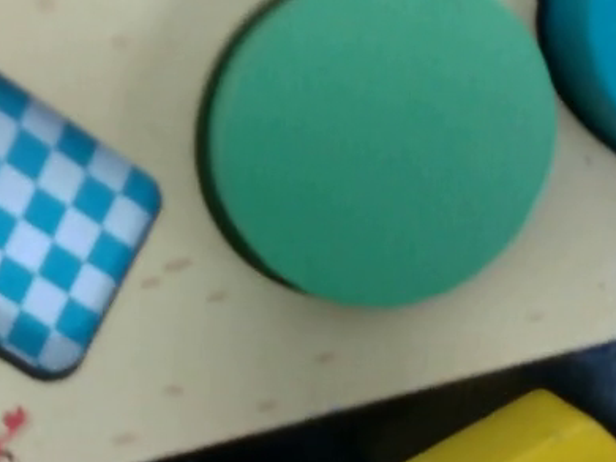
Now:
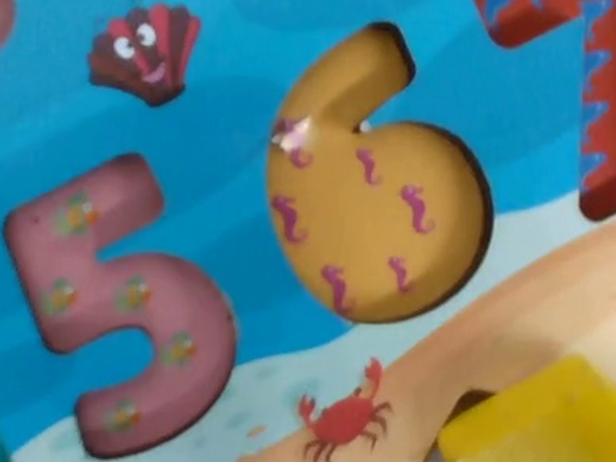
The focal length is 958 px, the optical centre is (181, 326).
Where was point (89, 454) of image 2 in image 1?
out of view
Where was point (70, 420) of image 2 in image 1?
out of view
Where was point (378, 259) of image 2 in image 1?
out of view
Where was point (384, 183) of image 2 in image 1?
out of view
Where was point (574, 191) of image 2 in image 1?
out of view
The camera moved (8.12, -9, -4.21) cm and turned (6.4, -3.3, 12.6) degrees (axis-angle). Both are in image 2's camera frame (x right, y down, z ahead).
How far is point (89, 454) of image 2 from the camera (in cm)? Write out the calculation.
Match in image 1: out of view, so can't triangulate
Depth ≈ 14.6 cm
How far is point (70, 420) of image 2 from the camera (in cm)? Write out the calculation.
Match in image 1: out of view, so can't triangulate
Depth ≈ 14.4 cm
